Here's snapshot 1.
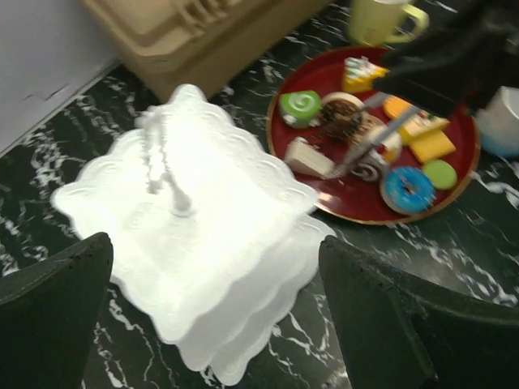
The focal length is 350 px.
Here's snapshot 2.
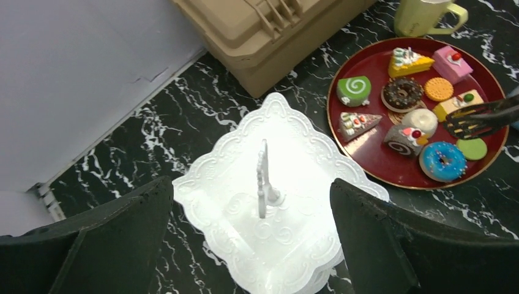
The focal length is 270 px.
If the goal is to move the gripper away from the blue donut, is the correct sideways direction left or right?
left
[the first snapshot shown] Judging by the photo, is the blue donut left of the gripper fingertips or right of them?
right
